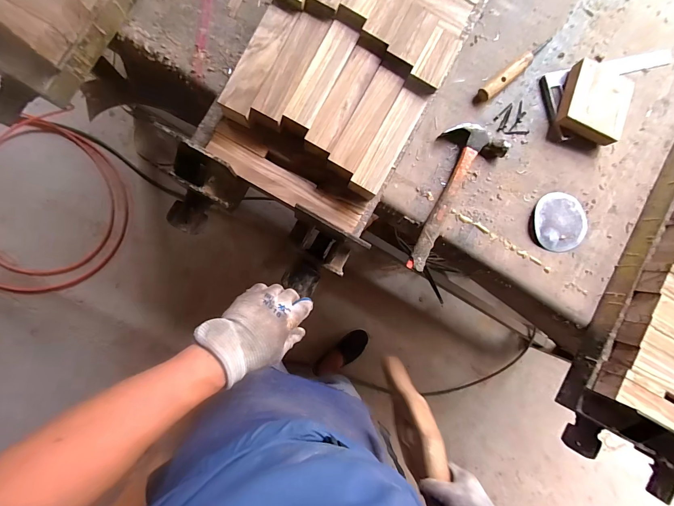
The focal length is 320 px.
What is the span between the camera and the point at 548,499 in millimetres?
1426

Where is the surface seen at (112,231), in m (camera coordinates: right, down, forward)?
(-0.849, -0.080, 1.217)

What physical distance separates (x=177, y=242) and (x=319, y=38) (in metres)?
1.01

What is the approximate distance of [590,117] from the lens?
0.58 meters

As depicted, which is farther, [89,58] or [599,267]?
[599,267]

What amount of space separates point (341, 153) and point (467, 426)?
4.586ft

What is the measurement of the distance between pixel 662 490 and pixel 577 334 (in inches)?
12.93

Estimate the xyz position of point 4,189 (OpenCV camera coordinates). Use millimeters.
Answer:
(-1210, -230, 1167)

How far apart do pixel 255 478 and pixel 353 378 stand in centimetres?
105.9

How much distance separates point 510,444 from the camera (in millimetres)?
1415

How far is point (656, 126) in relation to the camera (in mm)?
641

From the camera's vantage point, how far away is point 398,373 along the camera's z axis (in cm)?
76.4

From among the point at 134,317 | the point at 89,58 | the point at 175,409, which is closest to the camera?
the point at 175,409

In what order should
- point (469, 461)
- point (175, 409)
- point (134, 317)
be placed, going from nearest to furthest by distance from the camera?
point (175, 409) → point (134, 317) → point (469, 461)

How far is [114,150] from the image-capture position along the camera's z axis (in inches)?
48.23

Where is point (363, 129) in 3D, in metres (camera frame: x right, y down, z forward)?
(0.038, -0.176, 0.456)

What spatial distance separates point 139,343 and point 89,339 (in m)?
0.17

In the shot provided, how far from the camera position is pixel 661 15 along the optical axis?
2.110 feet

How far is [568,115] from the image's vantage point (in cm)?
58.3

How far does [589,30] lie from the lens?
620 mm

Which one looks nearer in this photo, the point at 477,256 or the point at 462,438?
the point at 477,256

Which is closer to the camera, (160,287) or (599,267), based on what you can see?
(599,267)

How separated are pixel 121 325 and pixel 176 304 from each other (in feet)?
0.65
